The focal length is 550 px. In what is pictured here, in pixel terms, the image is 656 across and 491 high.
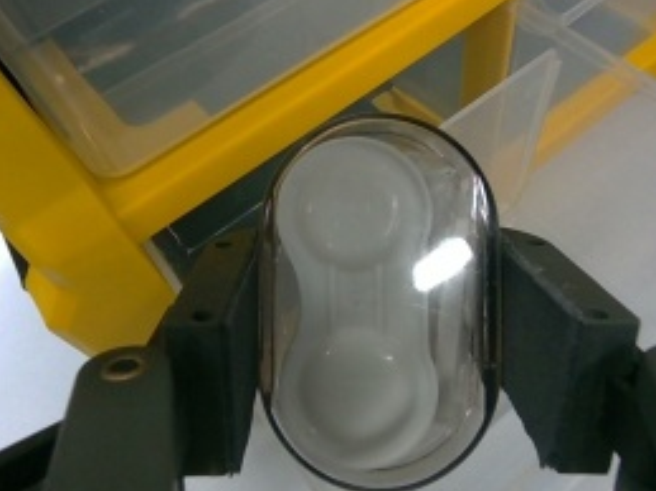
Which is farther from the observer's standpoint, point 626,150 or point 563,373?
point 626,150

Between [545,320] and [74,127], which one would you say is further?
[74,127]

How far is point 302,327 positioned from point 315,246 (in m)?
0.012

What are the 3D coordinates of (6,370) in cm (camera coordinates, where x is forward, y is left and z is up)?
(22.6, 13.3, -5.2)

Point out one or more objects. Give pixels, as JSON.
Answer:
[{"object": "clear oval case", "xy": [376, 302]}]

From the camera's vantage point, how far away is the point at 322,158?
0.080 meters

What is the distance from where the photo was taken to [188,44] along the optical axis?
10.4cm

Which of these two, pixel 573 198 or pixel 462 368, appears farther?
pixel 573 198

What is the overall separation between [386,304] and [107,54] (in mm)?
65

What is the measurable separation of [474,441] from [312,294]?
0.034m

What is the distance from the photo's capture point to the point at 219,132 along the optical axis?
0.118 m

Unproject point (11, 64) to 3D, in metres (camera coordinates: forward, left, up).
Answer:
(0.086, 0.050, 0.029)

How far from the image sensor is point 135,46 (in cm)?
9.8

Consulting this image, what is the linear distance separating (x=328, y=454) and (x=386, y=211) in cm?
3.6

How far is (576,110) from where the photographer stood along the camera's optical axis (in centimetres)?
22.8

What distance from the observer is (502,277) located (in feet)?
0.280

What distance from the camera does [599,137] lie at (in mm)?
247

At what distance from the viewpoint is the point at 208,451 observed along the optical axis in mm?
76
